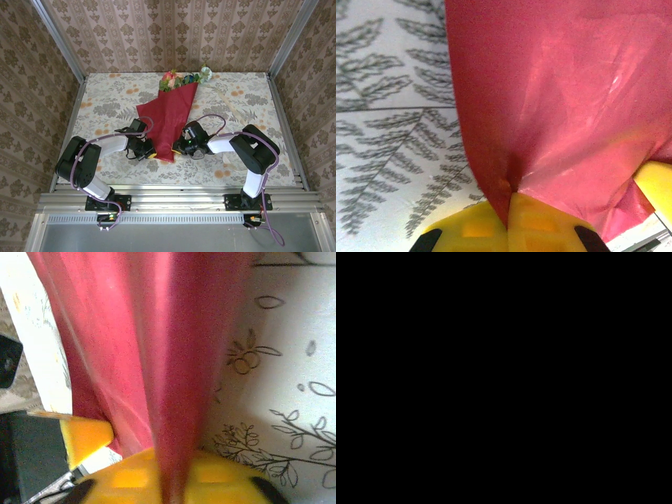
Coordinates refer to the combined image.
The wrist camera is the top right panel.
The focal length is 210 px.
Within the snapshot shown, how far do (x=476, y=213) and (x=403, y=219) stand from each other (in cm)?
2.4

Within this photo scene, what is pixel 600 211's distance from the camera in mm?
142

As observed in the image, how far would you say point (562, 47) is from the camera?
6.3cm

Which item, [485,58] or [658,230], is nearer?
[485,58]

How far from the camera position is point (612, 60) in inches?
3.04

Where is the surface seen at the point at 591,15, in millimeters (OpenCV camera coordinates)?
(26, -33, 62)

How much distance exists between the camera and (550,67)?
0.065 meters

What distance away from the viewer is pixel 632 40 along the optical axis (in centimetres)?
7.7

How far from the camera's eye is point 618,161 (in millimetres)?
122

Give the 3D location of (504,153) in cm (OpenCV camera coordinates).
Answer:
(0.0, 0.9, 7.4)

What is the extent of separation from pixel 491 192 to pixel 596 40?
0.063 meters

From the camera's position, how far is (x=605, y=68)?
0.078m

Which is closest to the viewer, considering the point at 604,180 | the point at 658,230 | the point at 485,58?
the point at 485,58

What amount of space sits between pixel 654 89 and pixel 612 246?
0.805ft

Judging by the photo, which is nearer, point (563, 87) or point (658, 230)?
point (563, 87)

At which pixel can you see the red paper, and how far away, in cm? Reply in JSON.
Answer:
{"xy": [556, 93], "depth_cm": 7.2}

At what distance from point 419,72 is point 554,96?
0.044 m

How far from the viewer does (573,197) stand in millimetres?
119
